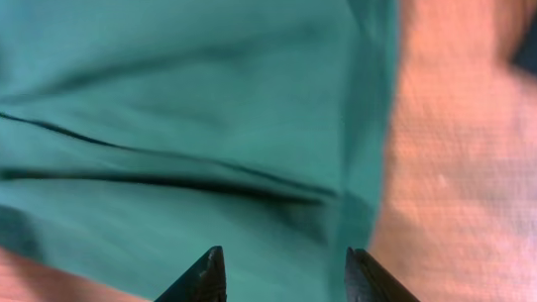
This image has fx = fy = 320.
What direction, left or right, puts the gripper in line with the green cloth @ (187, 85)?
Going by the photo, left.
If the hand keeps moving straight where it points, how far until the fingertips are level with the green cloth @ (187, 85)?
About 0.131 m along the axis.
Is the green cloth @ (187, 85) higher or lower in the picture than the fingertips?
In the picture, the green cloth @ (187, 85) appears higher than the fingertips.
